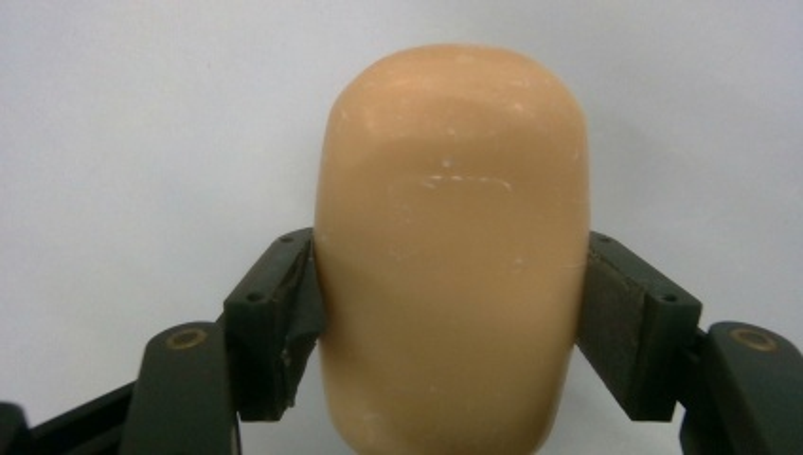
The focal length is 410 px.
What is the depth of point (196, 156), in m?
0.144
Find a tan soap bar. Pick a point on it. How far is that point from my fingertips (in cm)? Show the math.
Where the fingertips would meet: pixel (433, 251), depth ≈ 11.2 cm
Tan soap bar: pixel (453, 211), depth ≈ 7.6 cm
Ahead = object depth - fingertip depth = 7.6 - 11.2 = -3.6 cm
Right of the fingertips ≈ 0.1 cm
Down from the fingertips ≈ -0.9 cm
Distance = √(ahead² + right² + down²) = √((-3.6)² + 0.1² + (-0.9)²) = 3.7 cm
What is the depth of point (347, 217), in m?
0.080
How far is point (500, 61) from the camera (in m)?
0.078
